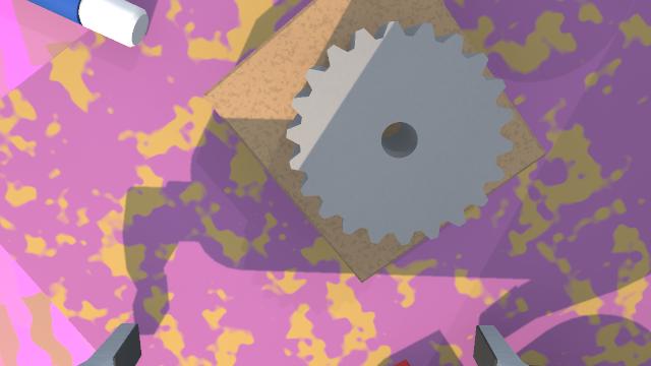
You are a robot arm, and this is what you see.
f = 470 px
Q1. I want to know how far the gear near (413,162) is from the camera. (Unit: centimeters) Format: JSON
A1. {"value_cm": 9.1}

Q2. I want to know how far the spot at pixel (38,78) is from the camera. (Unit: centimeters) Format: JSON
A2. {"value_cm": 13.7}

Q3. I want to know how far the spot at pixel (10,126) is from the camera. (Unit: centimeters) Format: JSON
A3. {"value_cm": 14.1}

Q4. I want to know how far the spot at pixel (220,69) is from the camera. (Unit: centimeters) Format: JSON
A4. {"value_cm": 13.5}

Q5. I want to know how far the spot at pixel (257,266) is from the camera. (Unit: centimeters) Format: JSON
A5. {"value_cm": 15.1}

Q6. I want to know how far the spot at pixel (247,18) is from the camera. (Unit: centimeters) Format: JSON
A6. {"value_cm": 13.1}

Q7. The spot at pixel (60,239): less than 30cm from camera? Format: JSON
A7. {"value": true}

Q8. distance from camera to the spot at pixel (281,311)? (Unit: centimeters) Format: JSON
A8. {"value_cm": 15.6}

